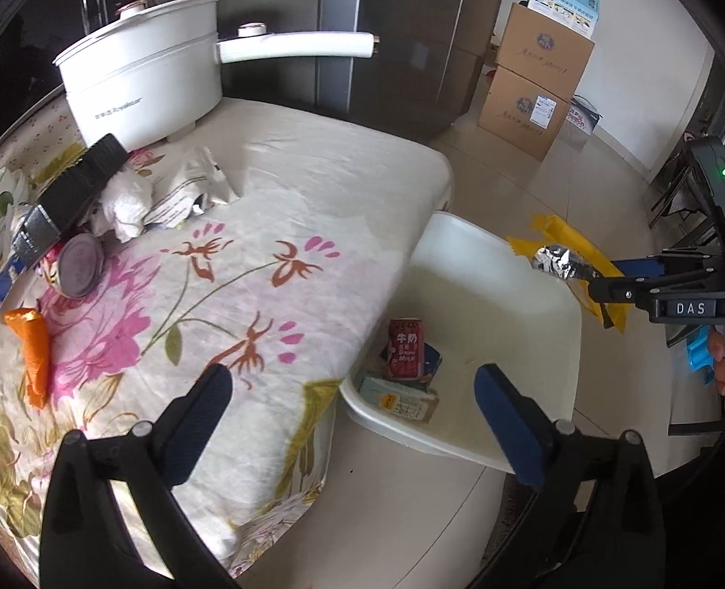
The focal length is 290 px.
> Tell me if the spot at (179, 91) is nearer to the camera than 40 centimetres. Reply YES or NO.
YES.
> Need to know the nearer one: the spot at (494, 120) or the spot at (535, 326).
The spot at (535, 326).
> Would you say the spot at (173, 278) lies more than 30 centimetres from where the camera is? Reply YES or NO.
NO.
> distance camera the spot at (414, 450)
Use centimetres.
40.9 centimetres.
